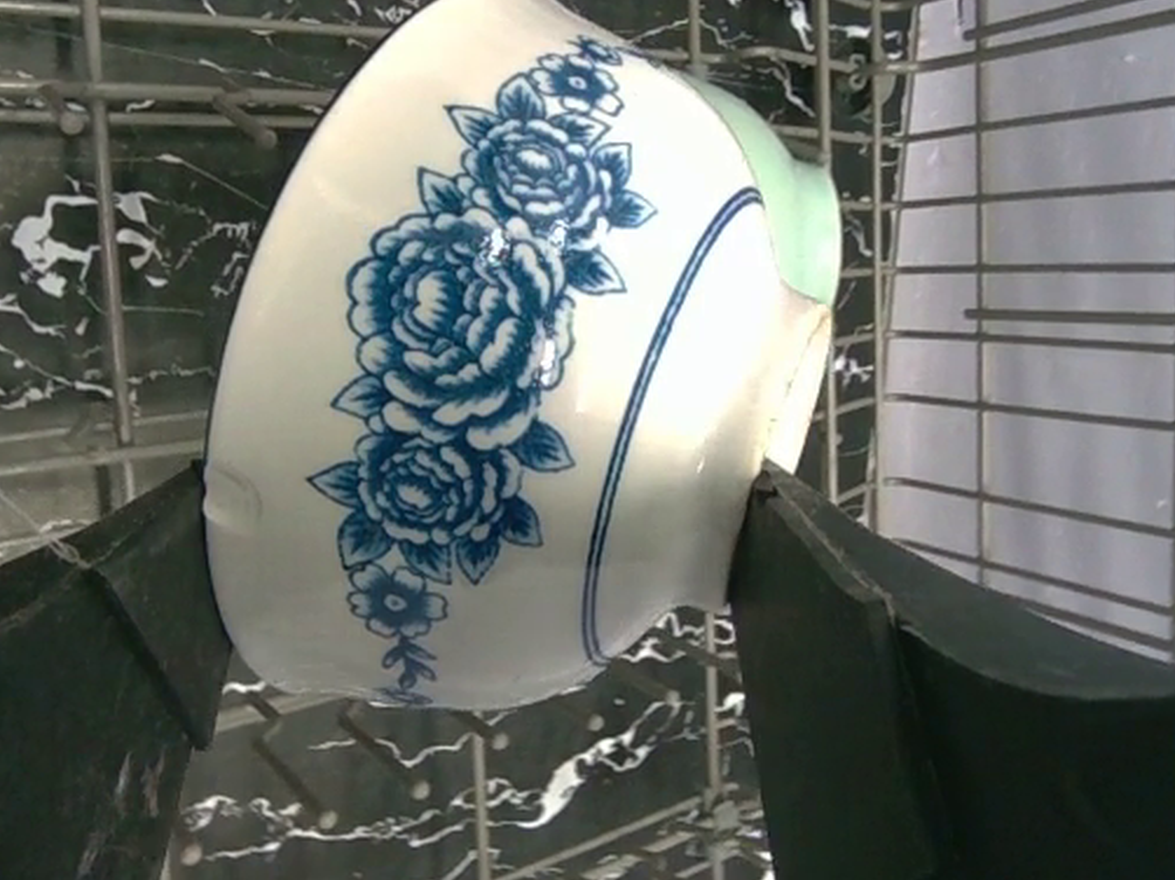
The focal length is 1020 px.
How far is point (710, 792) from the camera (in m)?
0.474
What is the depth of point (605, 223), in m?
0.121
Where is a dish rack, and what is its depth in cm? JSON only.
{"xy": [92, 106], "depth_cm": 31.1}
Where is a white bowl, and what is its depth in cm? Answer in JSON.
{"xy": [532, 340], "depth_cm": 11.6}
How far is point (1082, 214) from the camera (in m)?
0.401
